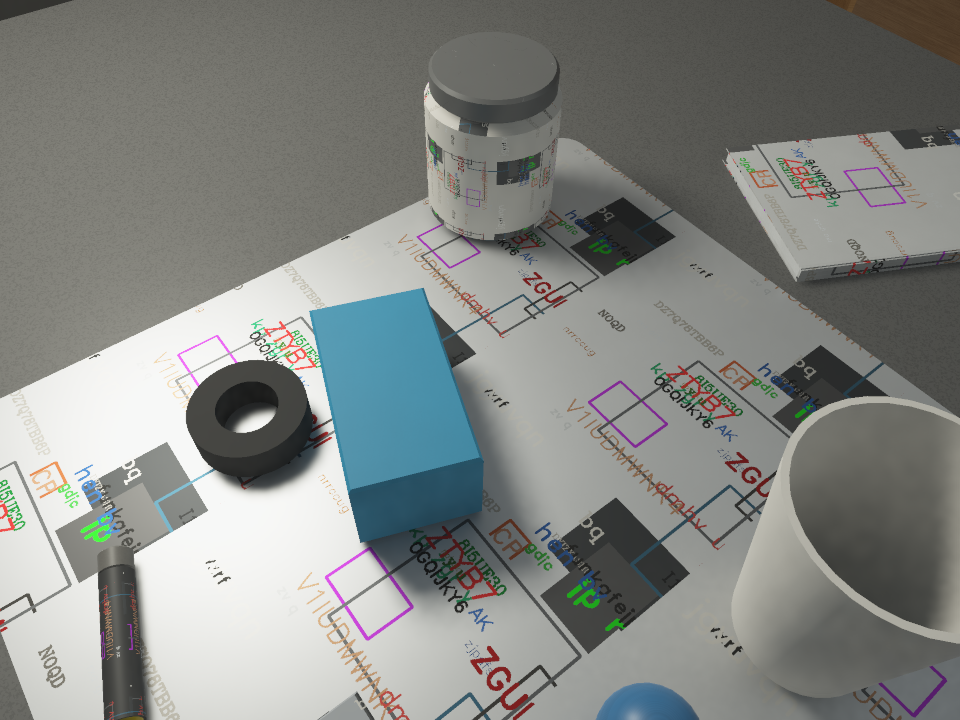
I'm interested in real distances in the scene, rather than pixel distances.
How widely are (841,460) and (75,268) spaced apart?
0.444 meters

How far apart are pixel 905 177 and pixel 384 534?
433mm

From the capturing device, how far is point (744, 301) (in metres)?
0.467

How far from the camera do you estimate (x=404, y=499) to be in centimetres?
34.3

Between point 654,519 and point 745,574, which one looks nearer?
point 745,574

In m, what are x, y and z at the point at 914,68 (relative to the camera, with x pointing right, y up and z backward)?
(0.363, 0.244, -0.636)

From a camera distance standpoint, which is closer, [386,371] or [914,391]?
[386,371]

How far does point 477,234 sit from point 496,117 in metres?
0.085

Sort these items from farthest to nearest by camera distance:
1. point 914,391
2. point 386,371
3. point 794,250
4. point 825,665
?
point 794,250 > point 914,391 > point 386,371 > point 825,665

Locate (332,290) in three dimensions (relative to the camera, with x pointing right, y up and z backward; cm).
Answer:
(-9.1, 4.3, -46.7)

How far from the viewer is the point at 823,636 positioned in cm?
26.6

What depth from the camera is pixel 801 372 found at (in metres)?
0.433

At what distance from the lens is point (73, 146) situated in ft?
1.814

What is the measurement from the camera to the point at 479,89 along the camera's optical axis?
1.382ft

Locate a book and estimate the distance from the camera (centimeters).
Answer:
(856, 200), 51.2 centimeters

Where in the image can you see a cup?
[870,536]

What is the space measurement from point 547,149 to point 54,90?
41.0 cm

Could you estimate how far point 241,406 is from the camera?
1.352ft

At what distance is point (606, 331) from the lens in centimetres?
45.0
